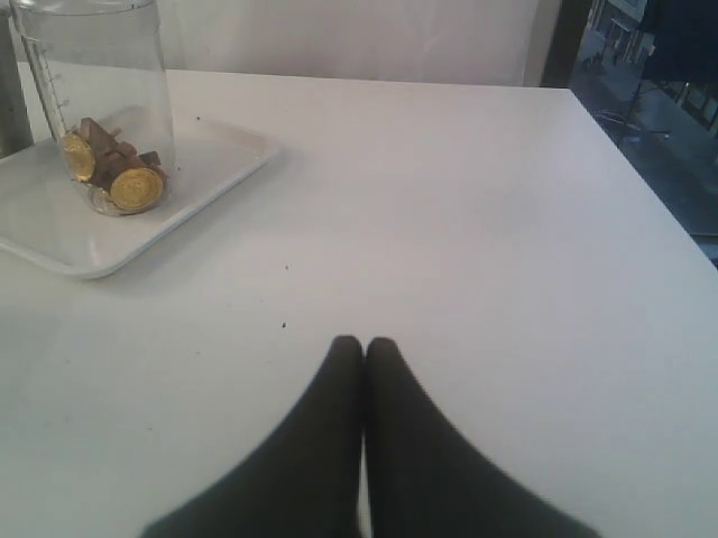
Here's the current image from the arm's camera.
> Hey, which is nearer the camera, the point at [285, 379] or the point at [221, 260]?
point at [285, 379]
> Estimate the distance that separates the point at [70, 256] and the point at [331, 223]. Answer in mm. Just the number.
191
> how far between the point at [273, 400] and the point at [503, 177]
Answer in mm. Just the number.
328
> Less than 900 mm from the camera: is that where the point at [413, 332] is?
Yes.
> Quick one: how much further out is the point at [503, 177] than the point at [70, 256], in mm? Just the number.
136
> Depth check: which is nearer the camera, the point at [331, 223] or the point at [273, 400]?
point at [273, 400]
